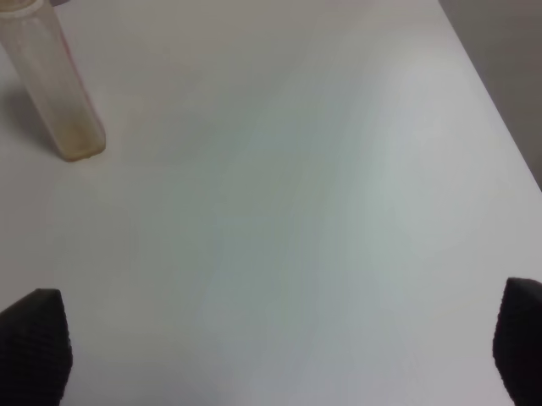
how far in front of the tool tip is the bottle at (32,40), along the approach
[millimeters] 283 millimeters.
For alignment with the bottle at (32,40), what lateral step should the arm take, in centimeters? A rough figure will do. Left: 16 centimeters.
